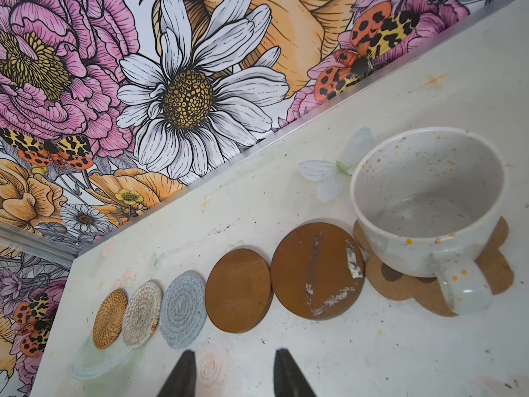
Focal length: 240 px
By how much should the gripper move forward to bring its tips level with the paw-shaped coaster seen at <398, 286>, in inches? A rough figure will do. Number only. 5
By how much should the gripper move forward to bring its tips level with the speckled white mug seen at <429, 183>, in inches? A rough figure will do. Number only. 6
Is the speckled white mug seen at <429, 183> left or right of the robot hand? right
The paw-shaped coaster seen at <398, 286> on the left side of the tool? Nope
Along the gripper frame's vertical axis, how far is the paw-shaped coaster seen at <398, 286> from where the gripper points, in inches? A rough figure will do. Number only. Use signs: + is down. 3
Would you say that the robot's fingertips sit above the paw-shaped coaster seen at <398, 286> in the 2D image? Nope
